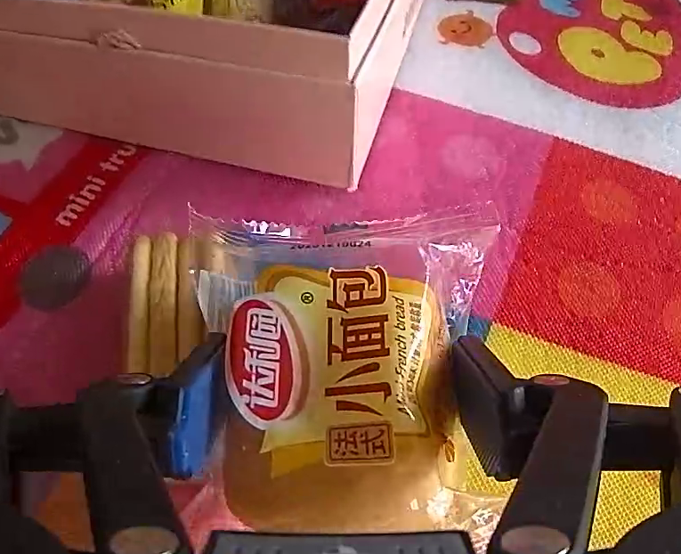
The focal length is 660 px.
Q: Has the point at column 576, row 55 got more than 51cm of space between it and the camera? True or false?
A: false
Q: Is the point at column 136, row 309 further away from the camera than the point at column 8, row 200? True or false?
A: false
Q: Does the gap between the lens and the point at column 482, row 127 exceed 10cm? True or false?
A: true
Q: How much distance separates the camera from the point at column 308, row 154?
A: approx. 23.9cm
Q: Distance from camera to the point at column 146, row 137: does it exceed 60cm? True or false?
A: false
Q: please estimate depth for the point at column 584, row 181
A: approx. 25.6cm
